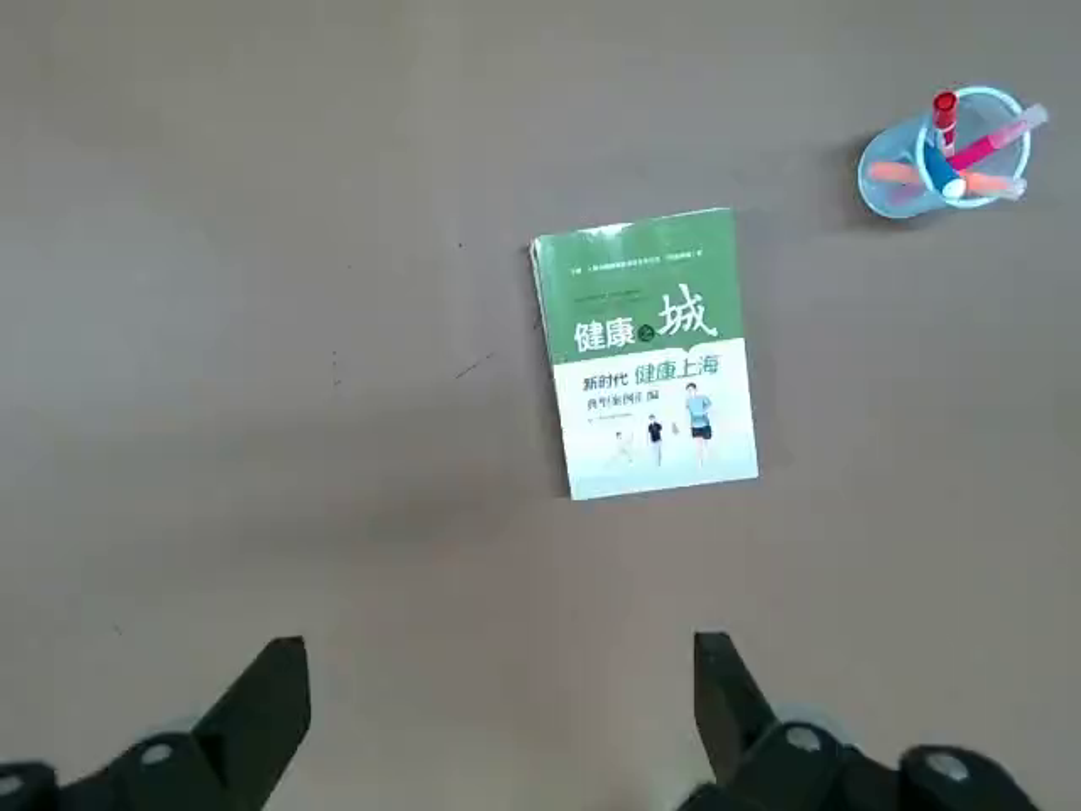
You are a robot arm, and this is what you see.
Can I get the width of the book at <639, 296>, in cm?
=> My estimate is 17.2 centimeters.
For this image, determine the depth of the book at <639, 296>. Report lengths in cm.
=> It's 57.5 centimeters away.
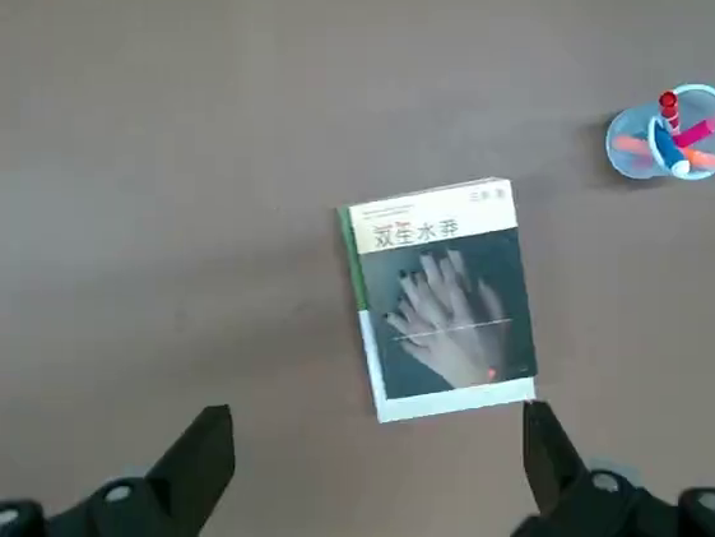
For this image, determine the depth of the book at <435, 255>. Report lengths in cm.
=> It's 51.0 centimeters away.
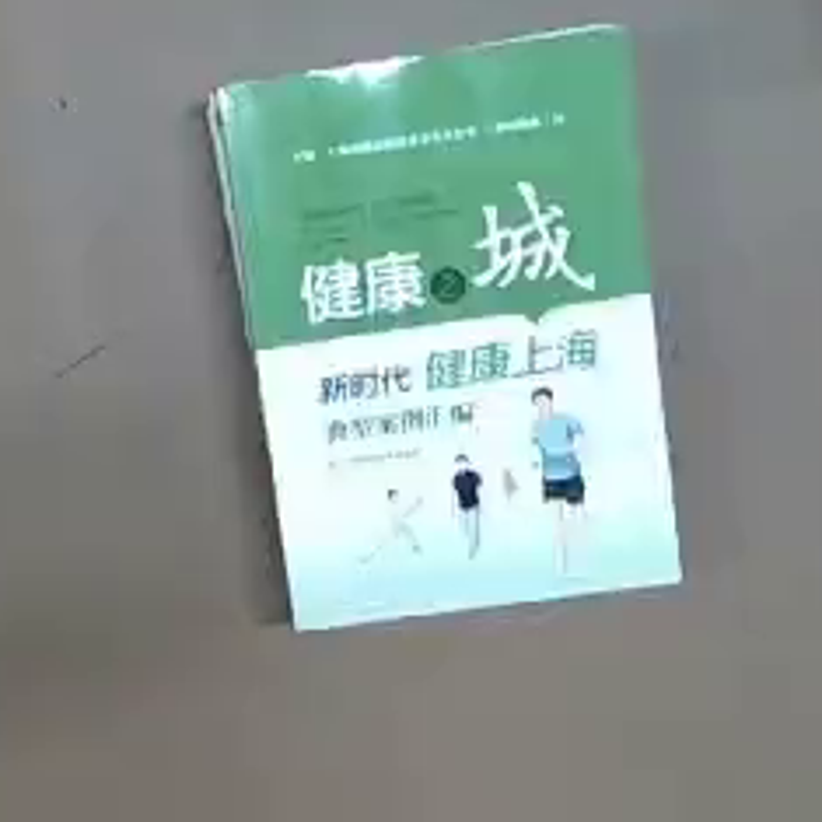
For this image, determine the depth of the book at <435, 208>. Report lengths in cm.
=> It's 57.4 centimeters away.
